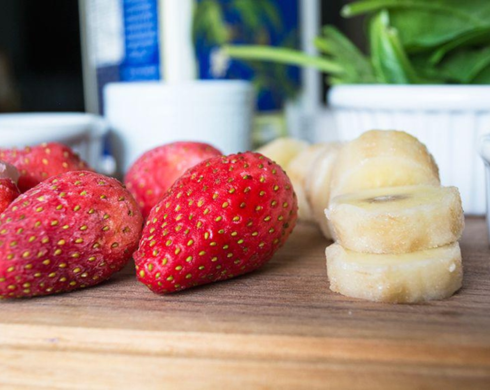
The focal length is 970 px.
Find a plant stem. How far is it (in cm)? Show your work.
Position in the image: (282, 56)
Edges: (222, 47), (342, 68)
Apparent span = sqrt((342 - 222)^2 + (68 - 47)^2) = 122 px
Real span: about 4.8 cm
Distance = focal length * real span / apparent span = 970 * 4.8 / 122 = 38.2 cm
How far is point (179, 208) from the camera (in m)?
0.216
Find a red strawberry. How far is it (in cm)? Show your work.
Position in the image: (216, 224)
Edges: (136, 275), (286, 176)
Apparent span = sqrt((286 - 136)^2 + (275 - 176)^2) = 180 px
Real span: about 4.0 cm
Distance = focal length * real span / apparent span = 970 * 4.0 / 180 = 21.6 cm
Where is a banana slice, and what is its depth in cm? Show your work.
Position in the image: (396, 273)
Edges: (327, 273), (461, 274)
Apparent span = sqrt((461 - 327)^2 + (274 - 273)^2) = 134 px
Real span: about 2.9 cm
Distance = focal length * real span / apparent span = 970 * 2.9 / 134 = 21.0 cm
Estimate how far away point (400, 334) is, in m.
0.195
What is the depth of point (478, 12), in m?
0.303
